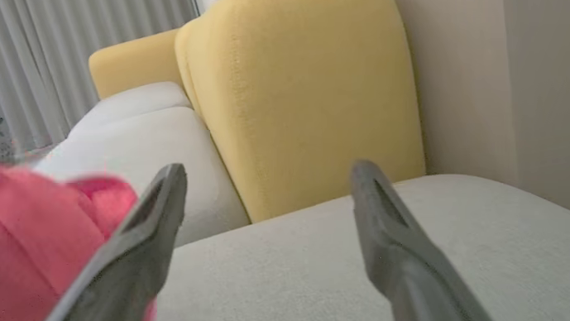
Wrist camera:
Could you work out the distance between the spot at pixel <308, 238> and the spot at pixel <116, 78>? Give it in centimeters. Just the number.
267.8
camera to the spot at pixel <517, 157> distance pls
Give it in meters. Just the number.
0.540
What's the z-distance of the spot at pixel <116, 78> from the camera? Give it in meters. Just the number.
2.748
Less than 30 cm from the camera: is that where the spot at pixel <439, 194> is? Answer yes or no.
no
